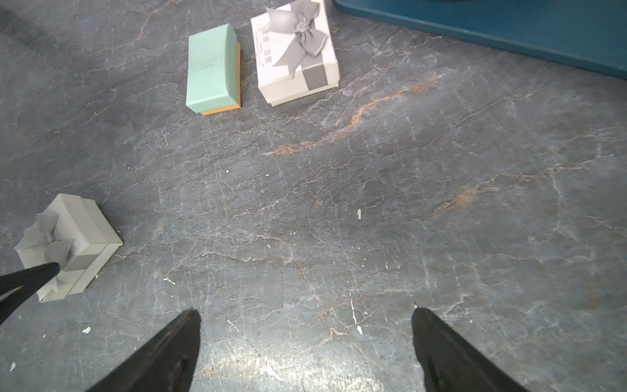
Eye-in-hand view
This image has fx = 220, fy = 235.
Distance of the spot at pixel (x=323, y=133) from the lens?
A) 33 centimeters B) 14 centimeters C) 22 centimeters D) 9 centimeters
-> C)
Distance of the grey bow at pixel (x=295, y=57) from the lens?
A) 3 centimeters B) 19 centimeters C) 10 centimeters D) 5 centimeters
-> B)
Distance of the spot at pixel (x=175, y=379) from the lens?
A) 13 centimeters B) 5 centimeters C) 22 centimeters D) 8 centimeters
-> D)
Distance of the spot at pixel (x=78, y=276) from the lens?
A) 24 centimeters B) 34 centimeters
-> A)
